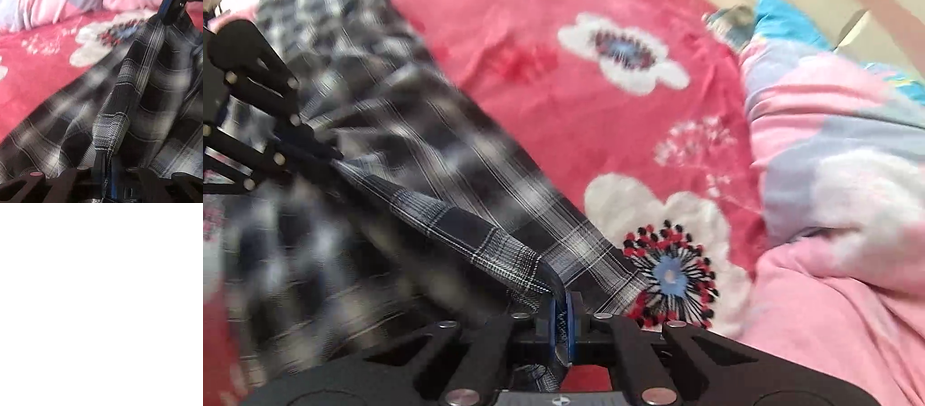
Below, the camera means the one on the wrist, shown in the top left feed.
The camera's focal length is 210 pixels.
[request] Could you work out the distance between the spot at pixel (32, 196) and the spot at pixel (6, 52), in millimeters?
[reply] approx 558 millimeters
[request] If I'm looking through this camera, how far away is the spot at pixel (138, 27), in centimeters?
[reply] Around 38.9 centimeters.
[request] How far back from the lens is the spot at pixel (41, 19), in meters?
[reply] Looks like 0.529 meters.
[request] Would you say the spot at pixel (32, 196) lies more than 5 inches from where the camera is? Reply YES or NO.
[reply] NO.
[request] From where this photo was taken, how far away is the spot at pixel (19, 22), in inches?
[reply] Roughly 21.6 inches.
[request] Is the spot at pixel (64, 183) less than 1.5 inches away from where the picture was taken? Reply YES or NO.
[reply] NO.
